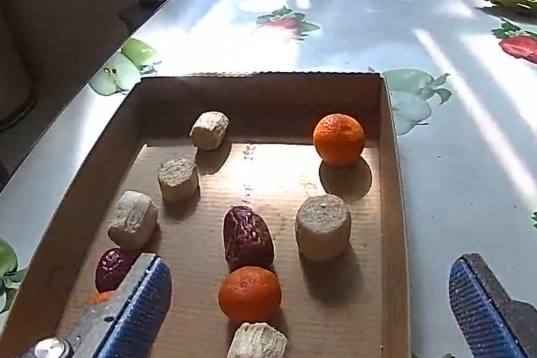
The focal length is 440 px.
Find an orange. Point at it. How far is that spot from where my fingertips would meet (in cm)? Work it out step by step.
Where the fingertips would meet: pixel (310, 254), depth ≈ 13.1 cm
Orange: pixel (338, 135), depth ≈ 28.6 cm
Ahead = object depth − fingertip depth = 28.6 − 13.1 = 15.5 cm
Right of the fingertips ≈ 1.8 cm
Down from the fingertips ≈ -3.9 cm
Distance = √(ahead² + right² + down²) = √(15.5² + 1.8² + (-3.9)²) = 16.1 cm
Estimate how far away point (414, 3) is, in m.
0.495
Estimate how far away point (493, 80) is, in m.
0.371
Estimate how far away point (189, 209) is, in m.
0.280
